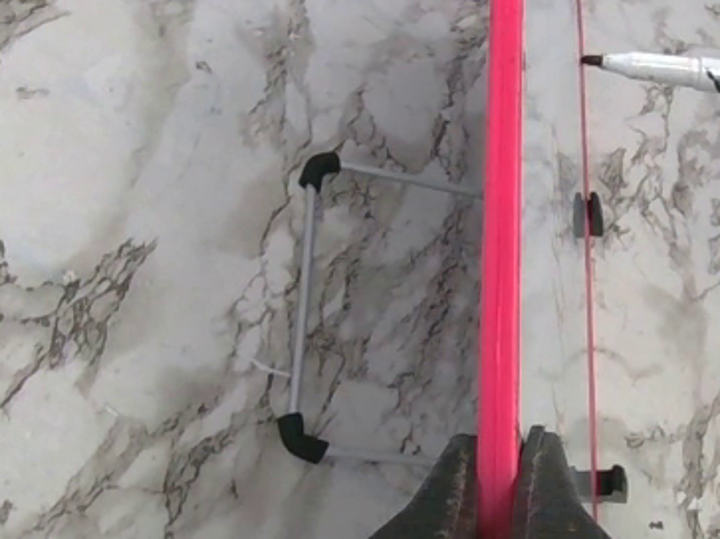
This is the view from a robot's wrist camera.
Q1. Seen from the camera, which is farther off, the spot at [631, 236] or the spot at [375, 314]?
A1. the spot at [631, 236]

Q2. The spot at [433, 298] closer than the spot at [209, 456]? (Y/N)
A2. N

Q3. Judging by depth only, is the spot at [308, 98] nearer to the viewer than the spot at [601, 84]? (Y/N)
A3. Y

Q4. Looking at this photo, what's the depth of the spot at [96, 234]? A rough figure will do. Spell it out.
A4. sixteen inches

